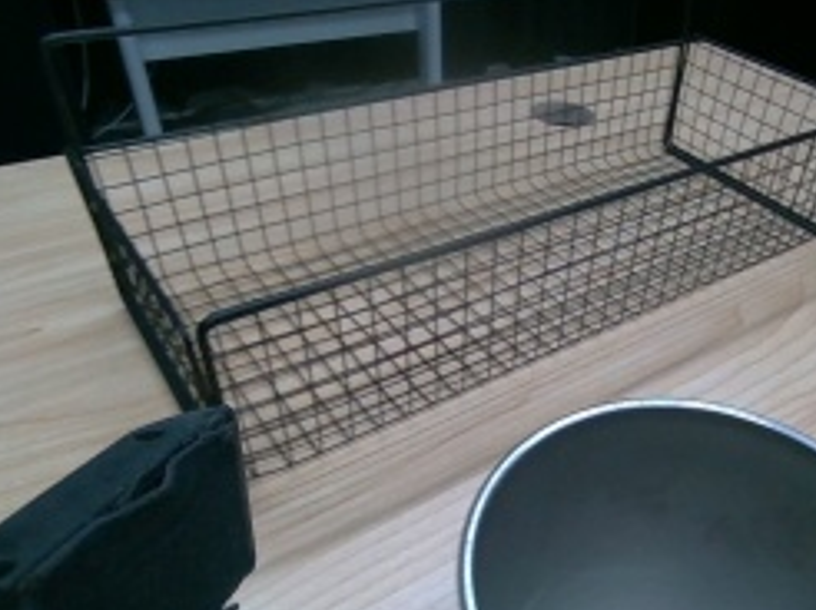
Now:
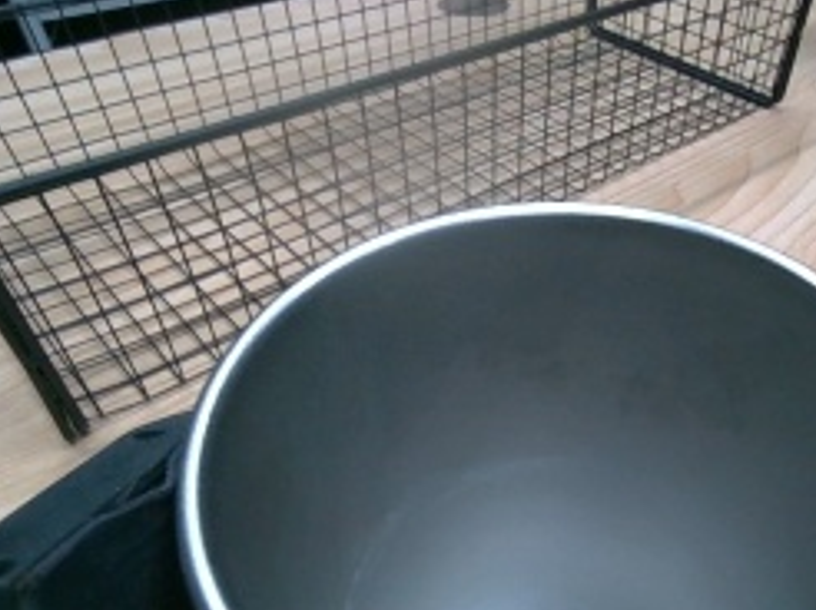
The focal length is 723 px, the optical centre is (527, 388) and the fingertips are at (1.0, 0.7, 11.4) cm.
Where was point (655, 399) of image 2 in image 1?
[733, 537]
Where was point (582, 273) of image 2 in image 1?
[692, 447]
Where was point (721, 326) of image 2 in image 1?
[788, 495]
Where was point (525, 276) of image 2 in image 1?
[654, 448]
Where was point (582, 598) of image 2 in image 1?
out of view
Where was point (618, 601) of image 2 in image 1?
out of view
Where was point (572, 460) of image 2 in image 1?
[664, 575]
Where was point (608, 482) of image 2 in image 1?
[689, 593]
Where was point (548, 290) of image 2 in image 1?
[668, 457]
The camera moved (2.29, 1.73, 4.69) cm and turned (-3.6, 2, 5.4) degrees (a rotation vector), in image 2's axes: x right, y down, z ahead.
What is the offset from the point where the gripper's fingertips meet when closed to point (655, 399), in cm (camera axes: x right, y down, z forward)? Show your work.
Match in image 1: (733, 537)
Lens distortion: small
Without the rotation = (733, 537) rotated by (3.6, -2, -5.4) degrees = (715, 471)
Shift in y = 471 - 399 = 72 px
Pixels from centre = 471 - 388 = 83 px
Depth = (focal length × move down - pixels from centre × move ahead) / shift = (723 × 1.73 - 83 × 4.69) / 72 = (1250.79 - 389.27) / 72 = 861.52 / 72 = 12.0 cm
Right of the camera = (x - centre x) × depth / focal length = (655 - 527) × 12.0 / 723 = 2.1 cm
Down from the camera = (y - centre y) × depth / focal length = (399 - 388) × 12.0 / 723 = 0.2 cm
From the fingertips = (right, down, depth) - fingertips = (2.1, 0.2, 12.0) - (1.0, 0.7, 11.4) = (1.1, -0.5, 0.6) cm
Would the fingertips close on that exact spot? maybe
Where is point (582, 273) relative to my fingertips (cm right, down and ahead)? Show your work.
Match in image 1: (692, 447)
Lens distortion: small
Without the rotation = (692, 447) rotated by (3.6, -2, -5.4) degrees = (668, 387)
Shift in y = 387 - 273 = 114 px
Pixels from centre = 387 - 388 = -1 px
Depth = (focal length × move down - pixels from centre × move ahead) / shift = (723 × 1.73 - (-1) × 4.69) / 114 = (1250.79 - (-4.69)) / 114 = 1255.48 / 114 = 11.0 cm
Right of the camera = (x - centre x) × depth / focal length = (582 - 527) × 11.0 / 723 = 0.8 cm
Down from the camera = (y - centre y) × depth / focal length = (273 - 388) × 11.0 / 723 = -1.7 cm
From the fingertips = (right, down, depth) - fingertips = (0.8, -1.7, 11.0) - (1.0, 0.7, 11.4) = (-0.2, -2.4, -0.4) cm
Would the fingertips close on that exact spot? no
